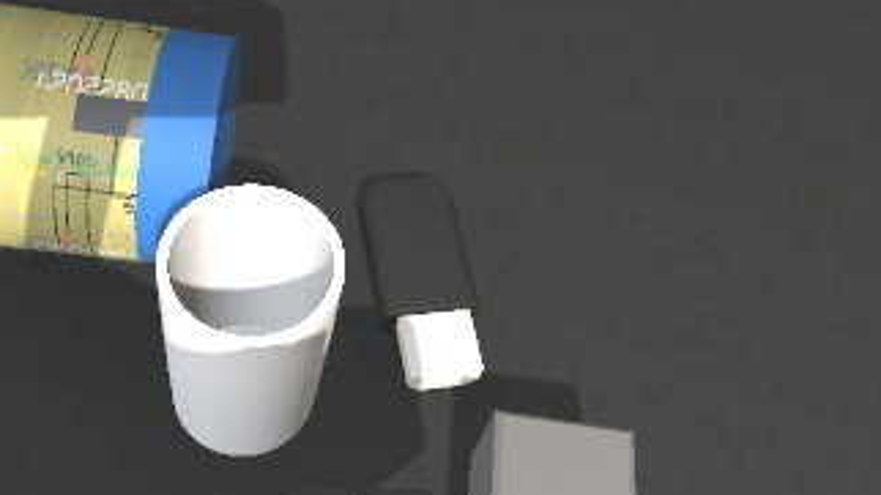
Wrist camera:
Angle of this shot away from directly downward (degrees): 33°
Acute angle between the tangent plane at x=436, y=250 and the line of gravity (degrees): 90°
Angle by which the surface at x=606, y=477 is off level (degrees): 0°
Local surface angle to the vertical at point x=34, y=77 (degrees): 77°
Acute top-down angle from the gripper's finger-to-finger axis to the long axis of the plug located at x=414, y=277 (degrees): 79°
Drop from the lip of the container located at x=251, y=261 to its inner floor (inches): 2 inches
